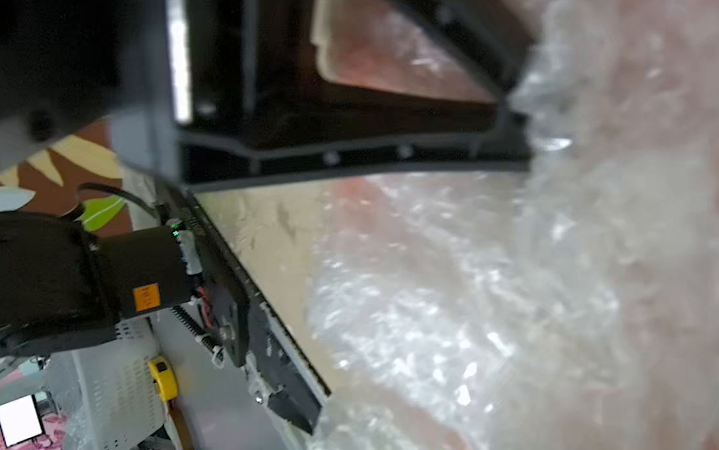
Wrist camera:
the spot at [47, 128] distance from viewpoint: 83 mm
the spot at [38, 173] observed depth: 604 mm
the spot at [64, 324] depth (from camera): 330 mm
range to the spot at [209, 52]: 83 mm
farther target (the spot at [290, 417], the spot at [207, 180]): the spot at [290, 417]
